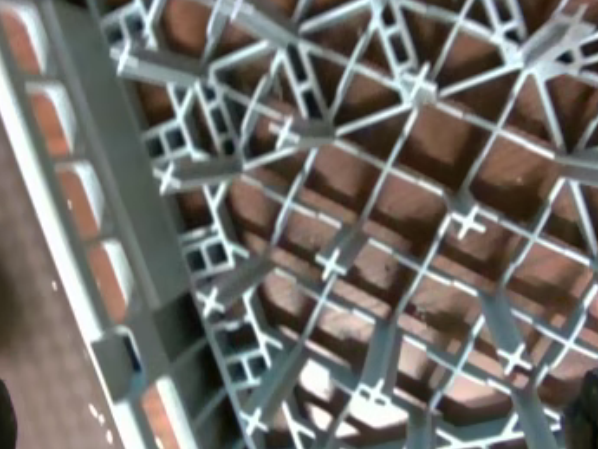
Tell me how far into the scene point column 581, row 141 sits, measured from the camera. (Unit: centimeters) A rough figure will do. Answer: About 26 cm.
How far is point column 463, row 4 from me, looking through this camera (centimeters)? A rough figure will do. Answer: About 27 cm.
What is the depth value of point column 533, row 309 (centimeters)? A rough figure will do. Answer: About 29 cm.
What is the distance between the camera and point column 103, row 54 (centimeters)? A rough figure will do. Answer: About 30 cm.
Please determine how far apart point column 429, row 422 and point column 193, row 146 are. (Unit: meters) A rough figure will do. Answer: About 0.19 m.
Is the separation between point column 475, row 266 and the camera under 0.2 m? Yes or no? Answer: No.
